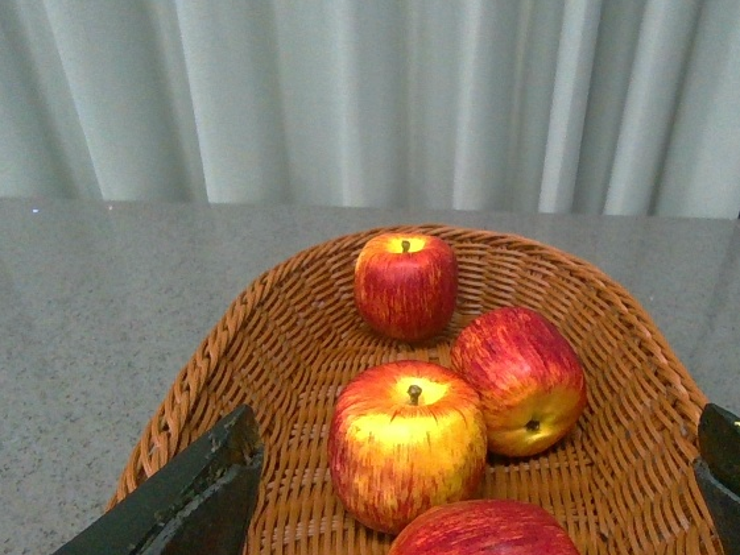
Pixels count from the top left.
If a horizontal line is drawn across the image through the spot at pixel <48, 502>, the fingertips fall above it.
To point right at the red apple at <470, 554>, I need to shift 0.01 m to the right and 0.07 m down.
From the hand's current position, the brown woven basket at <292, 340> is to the left.
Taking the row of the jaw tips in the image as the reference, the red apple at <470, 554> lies below it.
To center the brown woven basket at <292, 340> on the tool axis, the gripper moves 0.09 m to the left and 0.12 m down.
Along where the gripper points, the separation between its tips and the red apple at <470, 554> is 0.02 m.
